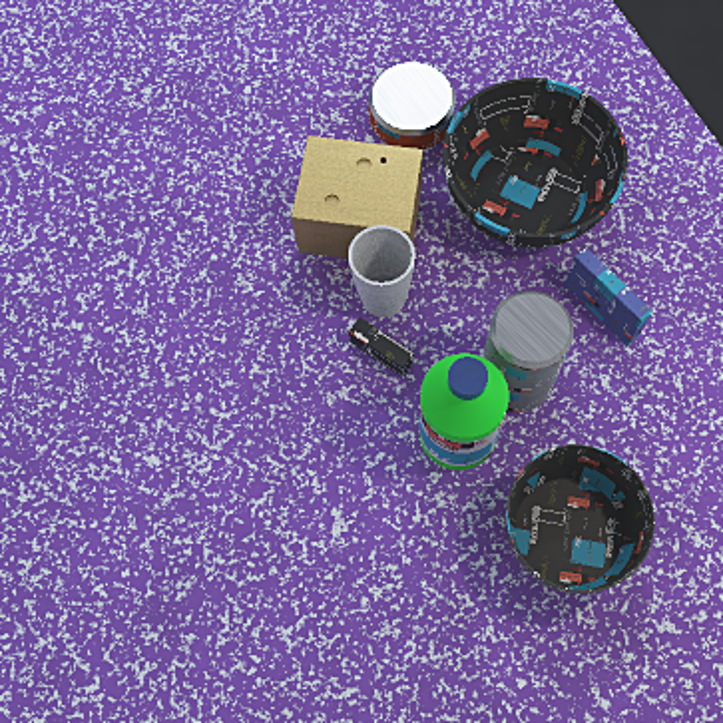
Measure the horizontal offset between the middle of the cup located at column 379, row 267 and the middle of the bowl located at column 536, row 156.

~17.3 cm

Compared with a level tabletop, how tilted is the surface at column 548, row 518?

~0 deg

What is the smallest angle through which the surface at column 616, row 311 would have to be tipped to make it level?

~89 deg

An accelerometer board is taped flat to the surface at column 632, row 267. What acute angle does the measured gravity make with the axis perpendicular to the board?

~0 deg

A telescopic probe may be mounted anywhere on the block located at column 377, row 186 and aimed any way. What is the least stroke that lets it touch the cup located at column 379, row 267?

~0.7 cm

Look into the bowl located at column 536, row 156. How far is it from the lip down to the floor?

~6.7 cm

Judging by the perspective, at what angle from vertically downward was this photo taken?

~20 deg

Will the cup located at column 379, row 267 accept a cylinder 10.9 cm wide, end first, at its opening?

no

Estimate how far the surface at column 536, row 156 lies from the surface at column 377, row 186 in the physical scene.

~17.8 cm

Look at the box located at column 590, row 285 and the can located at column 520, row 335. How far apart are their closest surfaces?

~6.4 cm

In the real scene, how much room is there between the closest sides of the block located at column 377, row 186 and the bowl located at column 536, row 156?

~1.9 cm

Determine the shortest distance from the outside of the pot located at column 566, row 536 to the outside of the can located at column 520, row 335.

~5.2 cm

